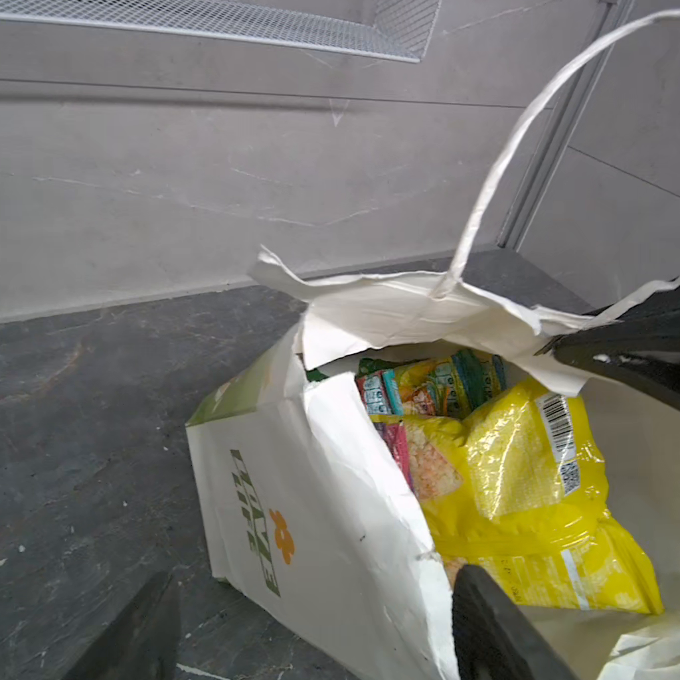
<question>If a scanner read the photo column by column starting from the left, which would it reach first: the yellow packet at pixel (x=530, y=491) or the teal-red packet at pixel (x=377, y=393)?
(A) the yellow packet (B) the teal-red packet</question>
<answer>B</answer>
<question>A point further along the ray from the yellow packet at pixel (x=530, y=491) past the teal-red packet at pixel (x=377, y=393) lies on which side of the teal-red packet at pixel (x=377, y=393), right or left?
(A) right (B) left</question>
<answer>B</answer>
